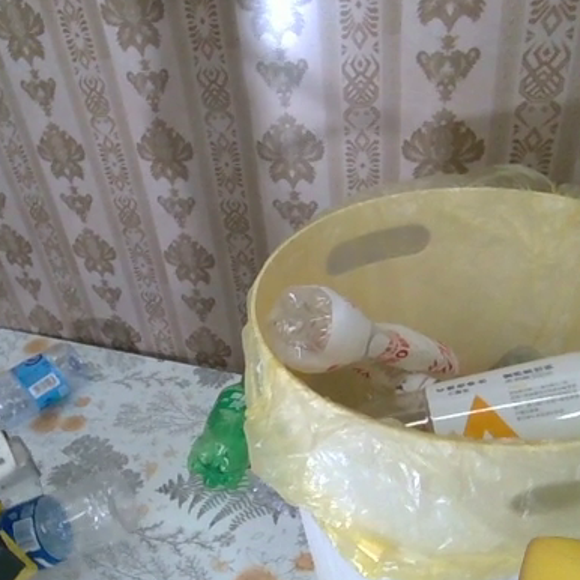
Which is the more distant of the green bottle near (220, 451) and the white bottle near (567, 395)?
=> The green bottle.
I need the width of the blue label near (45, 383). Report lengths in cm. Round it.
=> 5 centimeters.
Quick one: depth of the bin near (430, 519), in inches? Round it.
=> 11 inches.
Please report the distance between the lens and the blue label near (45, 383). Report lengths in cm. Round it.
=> 76 centimeters.
